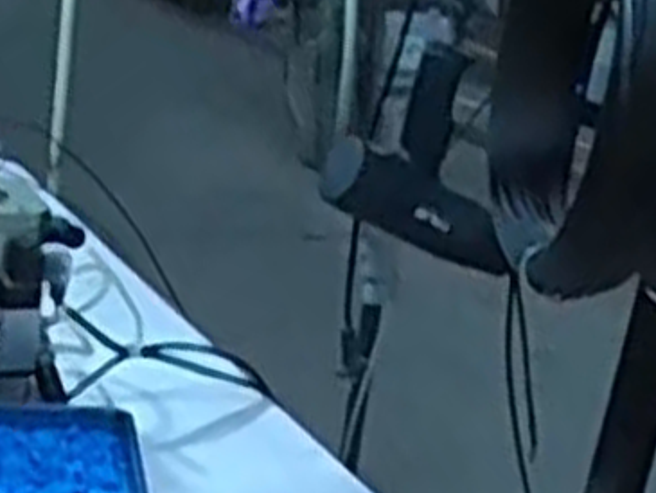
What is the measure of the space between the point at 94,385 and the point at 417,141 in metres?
0.43

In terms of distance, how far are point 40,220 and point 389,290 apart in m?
1.17

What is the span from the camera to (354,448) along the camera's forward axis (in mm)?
2845

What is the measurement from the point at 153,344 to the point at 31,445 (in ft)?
0.70

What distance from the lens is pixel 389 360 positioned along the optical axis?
8.818 ft

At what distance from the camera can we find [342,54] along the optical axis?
2.47 metres

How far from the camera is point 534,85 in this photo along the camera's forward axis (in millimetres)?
1160

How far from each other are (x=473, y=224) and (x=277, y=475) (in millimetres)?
319

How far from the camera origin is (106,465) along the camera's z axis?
4.468ft

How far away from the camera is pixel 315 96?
2557mm

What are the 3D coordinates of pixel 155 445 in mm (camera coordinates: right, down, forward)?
(-180, 208, 1501)

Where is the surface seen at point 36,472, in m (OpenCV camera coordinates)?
(-0.275, 0.214, 1.352)

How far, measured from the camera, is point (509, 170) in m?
1.15

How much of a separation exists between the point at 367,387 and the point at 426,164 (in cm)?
129.6

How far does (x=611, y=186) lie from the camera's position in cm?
93.3

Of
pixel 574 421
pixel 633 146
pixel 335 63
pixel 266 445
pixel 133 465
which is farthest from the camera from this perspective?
pixel 335 63

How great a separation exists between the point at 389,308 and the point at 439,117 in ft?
3.89

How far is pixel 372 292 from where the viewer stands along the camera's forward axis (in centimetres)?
253.9

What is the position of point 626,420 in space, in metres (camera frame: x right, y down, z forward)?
(0.241, 0.140, 1.201)

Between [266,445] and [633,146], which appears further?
[266,445]

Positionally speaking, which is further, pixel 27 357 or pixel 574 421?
pixel 574 421

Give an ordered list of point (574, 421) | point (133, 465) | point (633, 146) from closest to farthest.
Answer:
1. point (633, 146)
2. point (133, 465)
3. point (574, 421)
